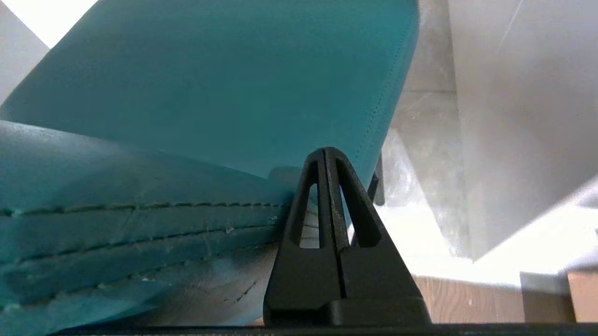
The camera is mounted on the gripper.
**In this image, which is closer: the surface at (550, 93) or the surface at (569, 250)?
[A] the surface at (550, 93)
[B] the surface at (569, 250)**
[A]

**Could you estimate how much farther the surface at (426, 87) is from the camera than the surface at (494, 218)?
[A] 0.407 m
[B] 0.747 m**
[A]

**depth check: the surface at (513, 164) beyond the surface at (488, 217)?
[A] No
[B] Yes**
[A]

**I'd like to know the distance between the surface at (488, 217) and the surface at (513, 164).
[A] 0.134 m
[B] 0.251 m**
[A]

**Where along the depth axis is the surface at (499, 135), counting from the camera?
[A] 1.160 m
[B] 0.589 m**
[B]

